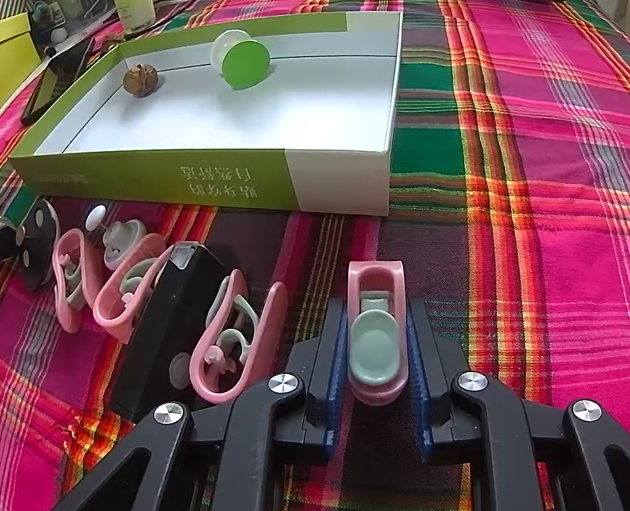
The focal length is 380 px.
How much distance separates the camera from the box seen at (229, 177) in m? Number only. 0.151
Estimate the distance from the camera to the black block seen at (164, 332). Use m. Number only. 0.112
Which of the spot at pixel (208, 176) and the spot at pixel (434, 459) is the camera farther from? spot at pixel (208, 176)
